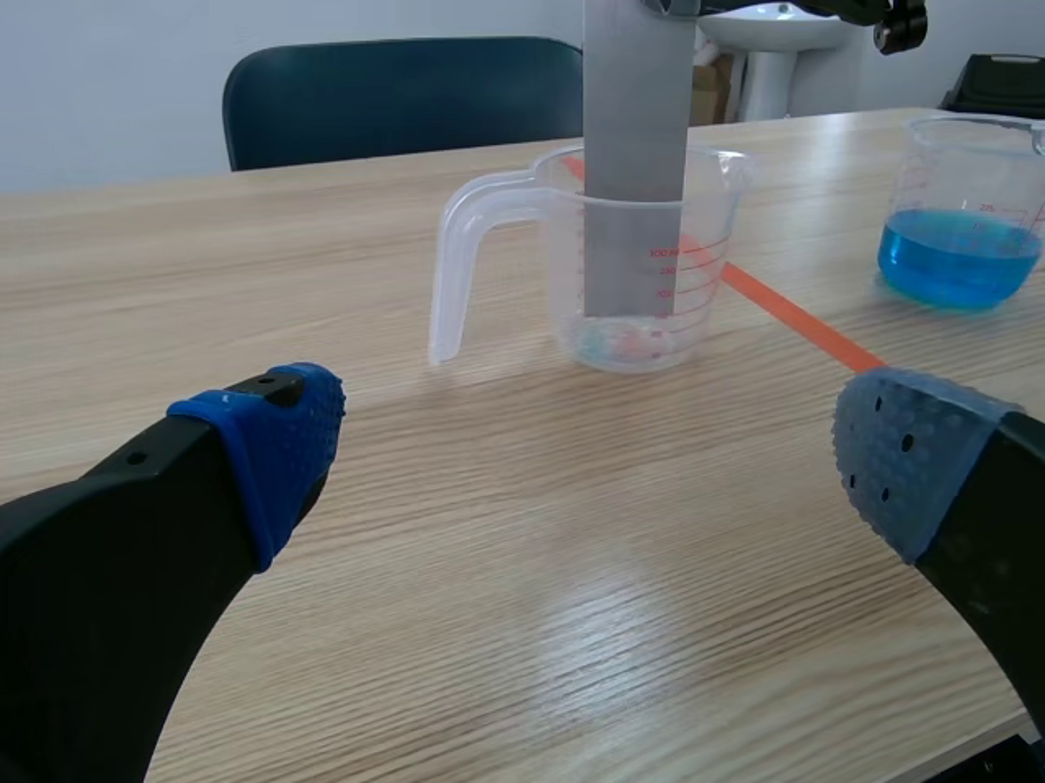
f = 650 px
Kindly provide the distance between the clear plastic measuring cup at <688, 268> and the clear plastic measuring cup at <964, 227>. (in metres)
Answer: approx. 0.176 m
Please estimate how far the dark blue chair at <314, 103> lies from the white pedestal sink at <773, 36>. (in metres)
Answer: approx. 1.379 m
